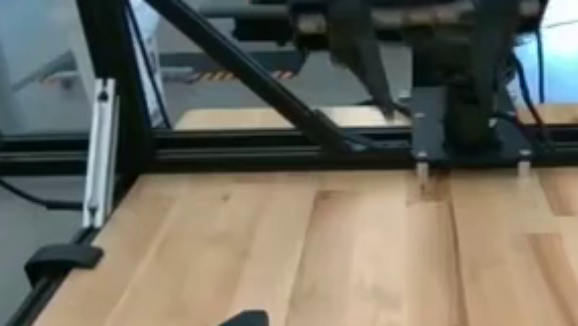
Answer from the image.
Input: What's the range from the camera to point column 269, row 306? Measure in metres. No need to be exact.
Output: The depth is 0.52 metres.
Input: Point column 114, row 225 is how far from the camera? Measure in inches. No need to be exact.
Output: It's roughly 26 inches from the lens.
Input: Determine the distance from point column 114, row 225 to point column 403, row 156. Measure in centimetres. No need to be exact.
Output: 30 centimetres or so.
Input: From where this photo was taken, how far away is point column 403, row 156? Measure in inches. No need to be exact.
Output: Point column 403, row 156 sits about 28 inches away.
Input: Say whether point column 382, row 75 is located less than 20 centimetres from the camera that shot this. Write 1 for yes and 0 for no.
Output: 0
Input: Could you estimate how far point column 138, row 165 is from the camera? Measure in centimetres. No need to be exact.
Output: Looks like 75 centimetres.
